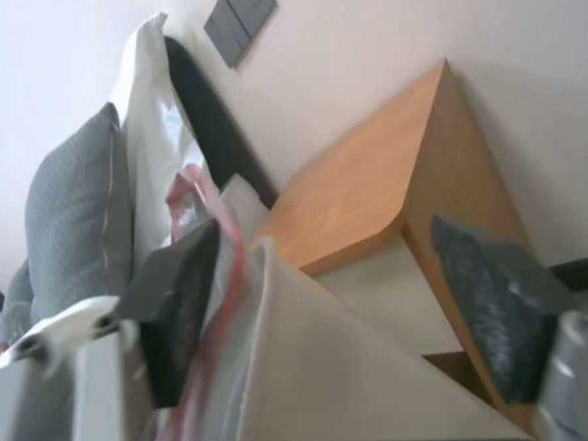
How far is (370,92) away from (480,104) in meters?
0.188

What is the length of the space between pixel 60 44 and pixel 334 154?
92.4cm

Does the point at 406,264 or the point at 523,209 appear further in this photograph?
the point at 523,209

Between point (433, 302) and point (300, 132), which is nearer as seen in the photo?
point (433, 302)

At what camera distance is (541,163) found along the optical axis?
53.1 cm

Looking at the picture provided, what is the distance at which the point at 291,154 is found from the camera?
0.779 meters

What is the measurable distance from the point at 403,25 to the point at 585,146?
1.037ft

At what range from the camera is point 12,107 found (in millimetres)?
1356

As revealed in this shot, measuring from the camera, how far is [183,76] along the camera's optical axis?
2.557ft

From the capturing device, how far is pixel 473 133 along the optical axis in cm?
51.8

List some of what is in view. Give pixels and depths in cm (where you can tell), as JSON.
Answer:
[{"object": "bag", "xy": [224, 308]}, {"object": "table", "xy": [351, 194], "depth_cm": 44.2}]

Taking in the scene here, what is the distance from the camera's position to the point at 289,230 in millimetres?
538

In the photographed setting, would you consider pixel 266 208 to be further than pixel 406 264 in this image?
Yes

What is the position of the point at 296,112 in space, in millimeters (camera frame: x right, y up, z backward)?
(5, 179, -714)

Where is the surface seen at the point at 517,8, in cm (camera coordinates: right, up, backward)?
(31.5, 22.3, -44.6)

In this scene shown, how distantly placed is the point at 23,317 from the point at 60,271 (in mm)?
599

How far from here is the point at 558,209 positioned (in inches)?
21.82

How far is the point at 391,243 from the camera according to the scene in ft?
1.123
